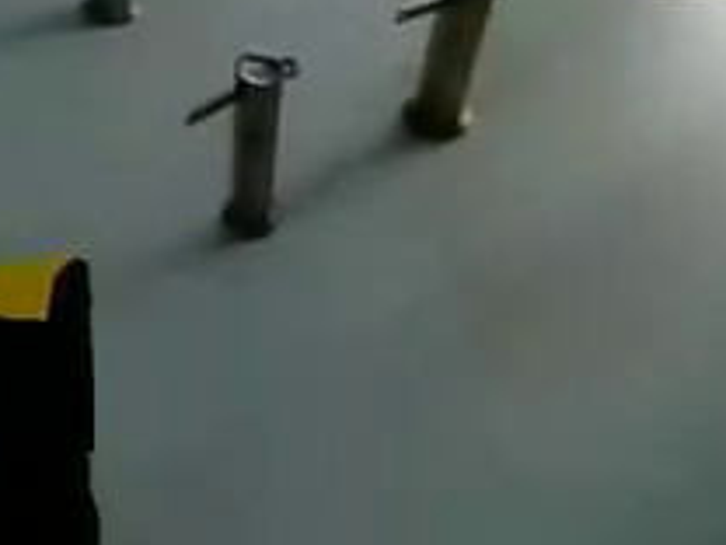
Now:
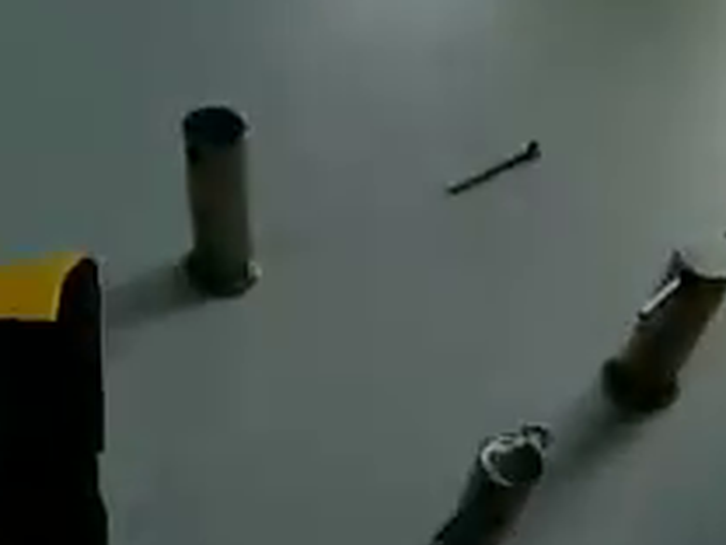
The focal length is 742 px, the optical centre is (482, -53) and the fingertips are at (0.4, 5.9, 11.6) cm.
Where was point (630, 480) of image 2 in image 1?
[411, 186]
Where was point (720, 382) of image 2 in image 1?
[511, 129]
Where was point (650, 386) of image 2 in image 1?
[440, 113]
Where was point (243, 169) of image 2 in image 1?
out of view
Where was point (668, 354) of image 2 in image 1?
[449, 74]
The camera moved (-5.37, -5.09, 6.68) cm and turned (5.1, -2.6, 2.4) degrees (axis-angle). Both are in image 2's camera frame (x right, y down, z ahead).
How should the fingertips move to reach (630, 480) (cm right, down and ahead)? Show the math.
Match in image 1: (411, 186)
Lens distortion: too large to triangulate
Depth ≈ 17.7 cm
Right of the camera ≈ 4.4 cm
Down from the camera ≈ 15.9 cm
Offset = (right, down, depth) - fingertips = (4.4, 15.9, 17.7) - (0.4, 5.9, 11.6) = (4.0, 10.0, 6.1) cm
Would closing now pinch that exact spot? no
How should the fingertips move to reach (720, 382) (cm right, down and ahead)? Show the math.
Match in image 1: (511, 129)
Lens distortion: too large to triangulate
Depth ≈ 21.5 cm
Right of the camera ≈ 8.2 cm
Down from the camera ≈ 15.0 cm
Offset = (right, down, depth) - fingertips = (8.2, 15.0, 21.5) - (0.4, 5.9, 11.6) = (7.8, 9.1, 9.9) cm
Would closing now pinch that exact spot? no
